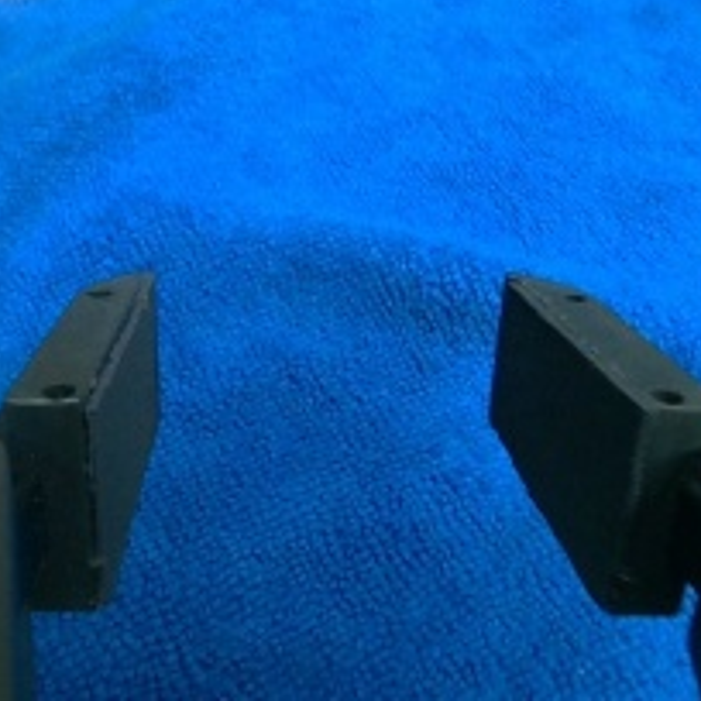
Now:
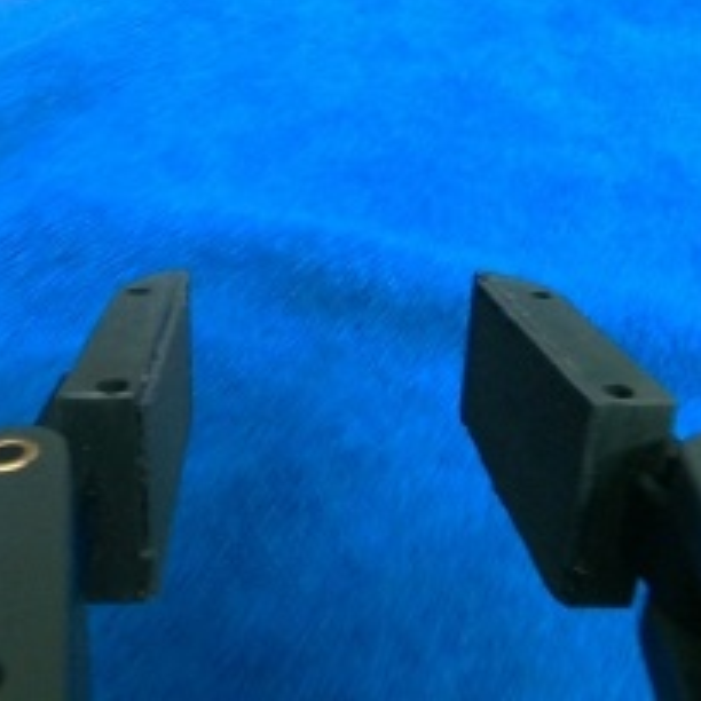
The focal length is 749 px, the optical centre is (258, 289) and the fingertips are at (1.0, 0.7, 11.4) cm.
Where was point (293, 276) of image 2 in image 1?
[388, 287]
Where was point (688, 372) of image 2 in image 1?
out of view
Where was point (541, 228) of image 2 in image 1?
[635, 238]
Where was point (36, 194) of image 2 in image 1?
[118, 195]
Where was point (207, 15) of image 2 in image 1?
[283, 8]
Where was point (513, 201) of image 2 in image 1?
[605, 208]
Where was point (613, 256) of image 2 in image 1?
out of view
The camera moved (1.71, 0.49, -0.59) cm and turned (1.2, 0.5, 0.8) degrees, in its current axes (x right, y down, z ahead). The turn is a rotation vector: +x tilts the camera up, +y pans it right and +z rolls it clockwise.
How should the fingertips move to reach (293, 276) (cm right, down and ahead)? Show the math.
Same point in image 1: (388, 287)
Lens distortion: small
Corrected for the turn = (388, 287) rotated by (-1.2, -0.5, -0.8) degrees = (381, 301)
Shift in x = 381 - 293 = 88 px
Pixels from centre = 381 - 258 = 123 px
Depth = (focal length * move right - pixels from centre * move ahead) / shift = (749 * 1.71 - 123 * (-0.59)) / 88 = (1280.79 - (-72.57)) / 88 = 1353.36 / 88 = 15.4 cm
Right of the camera = (x - centre x) * depth / focal length = (293 - 258) * 15.4 / 749 = 0.7 cm
Down from the camera = (y - centre y) * depth / focal length = (276 - 289) * 15.4 / 749 = -0.3 cm
From the fingertips = (right, down, depth) - fingertips = (0.7, -0.3, 15.4) - (1.0, 0.7, 11.4) = (-0.3, -1.0, 4.0) cm
Between the fingers? no
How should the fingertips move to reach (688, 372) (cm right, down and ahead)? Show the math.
Same point in image 1: out of view, so can't triangulate
Estimated depth ≈ 15.7 cm
Right of the camera = (x - centre x) * depth / focal length = (688 - 258) * 15.7 / 749 = 9.0 cm
Down from the camera = (y - centre y) * depth / focal length = (372 - 289) * 15.7 / 749 = 1.7 cm
From the fingertips = (right, down, depth) - fingertips = (9.0, 1.7, 15.7) - (1.0, 0.7, 11.4) = (8.0, 1.0, 4.3) cm
Between the fingers? no
